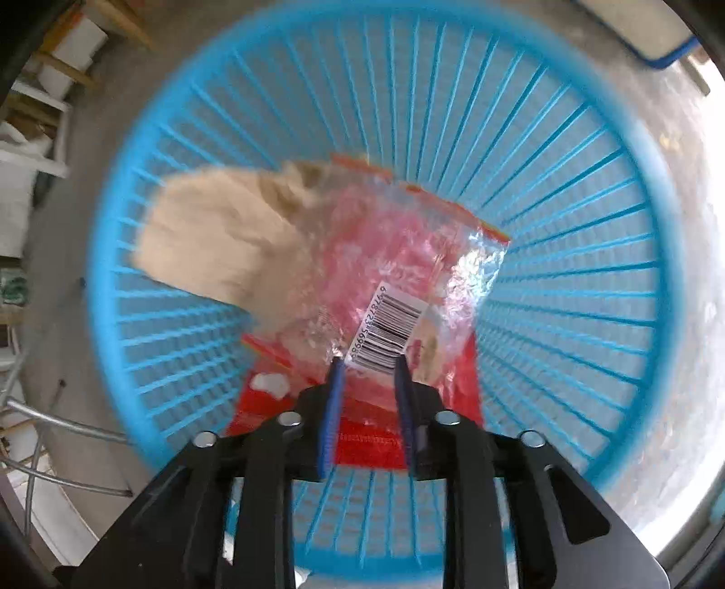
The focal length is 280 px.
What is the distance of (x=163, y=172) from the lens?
81mm

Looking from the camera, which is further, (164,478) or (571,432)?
(571,432)

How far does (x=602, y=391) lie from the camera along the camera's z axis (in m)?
0.093

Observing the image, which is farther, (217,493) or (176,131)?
(176,131)

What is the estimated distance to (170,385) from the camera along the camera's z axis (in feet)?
0.317

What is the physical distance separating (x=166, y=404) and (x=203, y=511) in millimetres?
74

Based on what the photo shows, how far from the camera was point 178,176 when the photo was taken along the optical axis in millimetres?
88

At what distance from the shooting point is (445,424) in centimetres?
6.8

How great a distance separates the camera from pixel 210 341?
0.125 meters

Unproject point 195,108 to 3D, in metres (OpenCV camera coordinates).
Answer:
(-0.069, -0.075, 0.075)

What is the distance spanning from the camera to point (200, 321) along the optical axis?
122 mm

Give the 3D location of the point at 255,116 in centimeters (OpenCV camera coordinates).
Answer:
(-5.2, -8.3, 9.8)

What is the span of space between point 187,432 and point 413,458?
98 millimetres

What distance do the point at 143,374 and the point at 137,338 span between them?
15mm

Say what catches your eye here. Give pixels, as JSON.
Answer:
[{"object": "barcode", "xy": [387, 328]}, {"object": "flat red packet", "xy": [363, 435]}]

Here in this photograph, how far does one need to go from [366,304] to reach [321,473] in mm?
71

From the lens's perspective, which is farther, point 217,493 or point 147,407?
point 147,407

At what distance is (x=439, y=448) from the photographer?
0.067m
